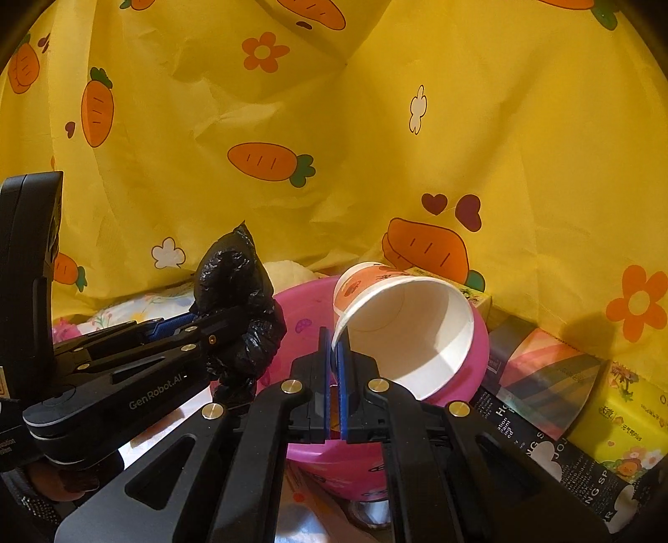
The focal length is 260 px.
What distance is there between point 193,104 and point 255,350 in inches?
19.06

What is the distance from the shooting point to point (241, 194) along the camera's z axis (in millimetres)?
469

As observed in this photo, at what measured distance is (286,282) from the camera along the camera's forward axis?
41.2 centimetres

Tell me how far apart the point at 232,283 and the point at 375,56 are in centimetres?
41.0

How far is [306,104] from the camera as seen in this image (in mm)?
404

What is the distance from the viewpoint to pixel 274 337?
15.9cm

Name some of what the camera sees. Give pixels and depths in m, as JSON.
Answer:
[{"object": "cup", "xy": [411, 329], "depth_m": 0.149}]

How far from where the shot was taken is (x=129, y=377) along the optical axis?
6.2 centimetres

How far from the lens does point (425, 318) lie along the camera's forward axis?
0.469 feet

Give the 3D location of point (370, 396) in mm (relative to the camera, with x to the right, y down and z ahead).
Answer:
(12, 39, 75)

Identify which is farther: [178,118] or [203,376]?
[178,118]

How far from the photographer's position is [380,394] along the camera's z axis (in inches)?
2.91

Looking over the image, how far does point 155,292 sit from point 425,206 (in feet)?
1.72

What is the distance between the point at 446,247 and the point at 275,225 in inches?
13.04

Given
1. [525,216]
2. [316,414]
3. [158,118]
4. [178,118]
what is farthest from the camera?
[178,118]

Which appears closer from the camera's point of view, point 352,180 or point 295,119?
point 295,119

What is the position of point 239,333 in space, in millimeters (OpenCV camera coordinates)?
(-55, 36, 144)

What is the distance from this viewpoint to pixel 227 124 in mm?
397
